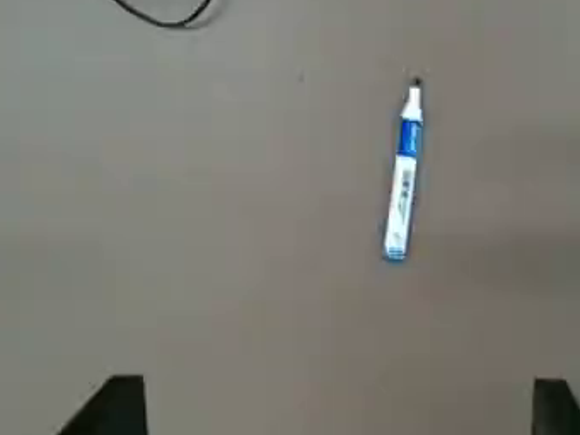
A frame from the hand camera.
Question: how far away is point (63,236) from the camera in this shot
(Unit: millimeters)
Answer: The depth is 538 mm.

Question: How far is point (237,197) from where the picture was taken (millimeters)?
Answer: Maybe 513 mm.

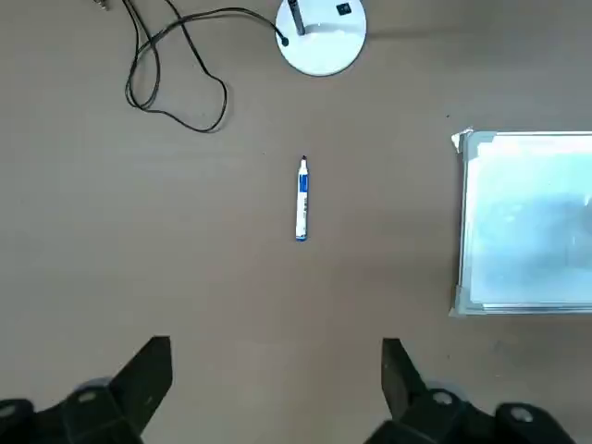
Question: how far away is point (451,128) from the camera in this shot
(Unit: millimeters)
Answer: The depth is 568 mm.

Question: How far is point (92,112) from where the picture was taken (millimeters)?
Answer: Maybe 580 mm.

